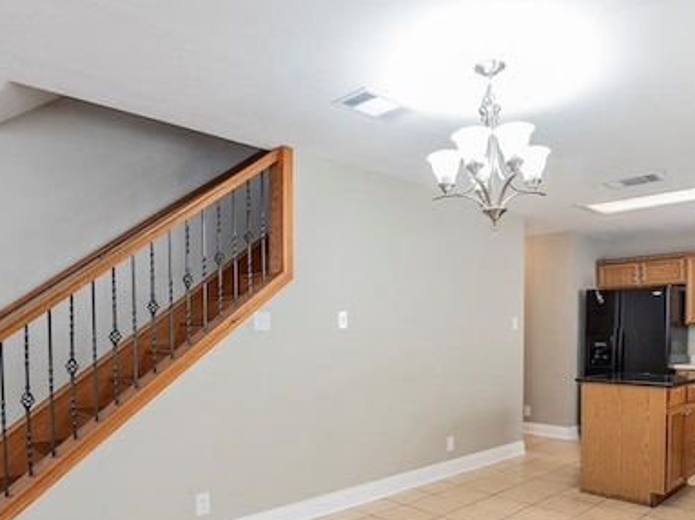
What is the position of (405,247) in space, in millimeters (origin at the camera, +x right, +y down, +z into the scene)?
(486, -96, 4420)

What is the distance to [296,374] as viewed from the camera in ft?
12.0

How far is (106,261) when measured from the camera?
2910 millimetres

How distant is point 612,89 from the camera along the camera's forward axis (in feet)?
8.69

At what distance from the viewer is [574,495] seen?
3959 mm

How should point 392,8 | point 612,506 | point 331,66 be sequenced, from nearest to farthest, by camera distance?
point 392,8 < point 331,66 < point 612,506

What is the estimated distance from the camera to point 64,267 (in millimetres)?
3837

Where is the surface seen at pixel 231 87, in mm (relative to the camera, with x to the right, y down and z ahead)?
(-569, -852, 2820)

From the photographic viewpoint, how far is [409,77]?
2.59 metres

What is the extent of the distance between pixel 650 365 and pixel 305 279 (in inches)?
171

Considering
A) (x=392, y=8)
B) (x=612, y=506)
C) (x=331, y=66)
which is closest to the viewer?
(x=392, y=8)

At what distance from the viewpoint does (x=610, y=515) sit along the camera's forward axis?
11.5ft

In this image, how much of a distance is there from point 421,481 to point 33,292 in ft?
10.3

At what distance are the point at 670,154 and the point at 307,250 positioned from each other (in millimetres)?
2559

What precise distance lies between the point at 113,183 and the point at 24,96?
3.29ft

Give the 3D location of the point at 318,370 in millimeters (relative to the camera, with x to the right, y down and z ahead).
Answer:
(-193, 779, 3764)

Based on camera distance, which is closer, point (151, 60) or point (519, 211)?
point (151, 60)

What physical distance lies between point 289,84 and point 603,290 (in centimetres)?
501

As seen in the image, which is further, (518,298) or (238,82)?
(518,298)

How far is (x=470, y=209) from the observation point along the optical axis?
5.02 meters

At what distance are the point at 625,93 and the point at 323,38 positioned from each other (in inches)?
60.6

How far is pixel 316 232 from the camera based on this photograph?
3.86m
